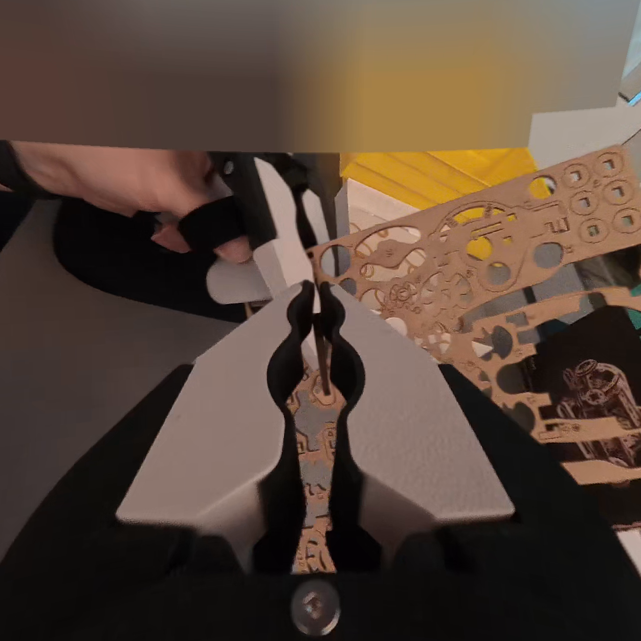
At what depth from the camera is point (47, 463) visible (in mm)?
230

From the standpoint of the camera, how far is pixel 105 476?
0.231 ft

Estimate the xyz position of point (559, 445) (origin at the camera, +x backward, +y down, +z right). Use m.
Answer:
(-0.423, 0.129, 0.246)

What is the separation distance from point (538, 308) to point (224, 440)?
13.7 cm

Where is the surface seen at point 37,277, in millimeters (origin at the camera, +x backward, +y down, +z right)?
(-281, -30, -193)

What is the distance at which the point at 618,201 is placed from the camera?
0.155 meters

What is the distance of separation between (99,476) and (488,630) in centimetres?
6.2

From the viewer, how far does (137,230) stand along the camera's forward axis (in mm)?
317

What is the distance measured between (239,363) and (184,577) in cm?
4.7

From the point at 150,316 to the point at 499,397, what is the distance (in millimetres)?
244

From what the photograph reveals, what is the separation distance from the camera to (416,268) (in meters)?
0.182

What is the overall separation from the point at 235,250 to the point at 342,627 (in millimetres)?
173

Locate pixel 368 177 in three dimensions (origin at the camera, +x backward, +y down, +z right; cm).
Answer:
(-48.1, -16.8, 5.6)

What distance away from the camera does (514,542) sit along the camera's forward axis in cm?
6.1

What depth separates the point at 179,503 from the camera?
0.066 m

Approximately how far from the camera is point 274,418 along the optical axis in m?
0.081

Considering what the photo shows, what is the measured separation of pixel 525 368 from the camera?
1.614 feet
